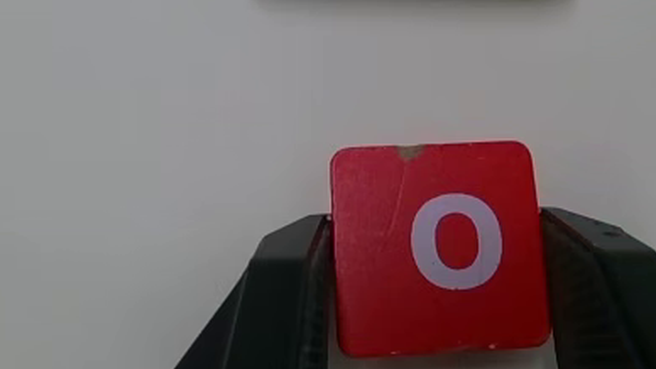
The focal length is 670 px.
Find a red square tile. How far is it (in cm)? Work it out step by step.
Pixel: (435, 222)
Opposite edges: (433, 145), (444, 351)
Span in pixels = √((444 - 433)² + (351 - 145)²) = 206 px
Actual span ≈ 2.8 cm
Distance = focal length × actual span / span in pixels = 670 × 2.8 / 206 = 9.1 cm
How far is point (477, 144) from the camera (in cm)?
9.5
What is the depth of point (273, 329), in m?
0.07
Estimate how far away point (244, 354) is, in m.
0.07
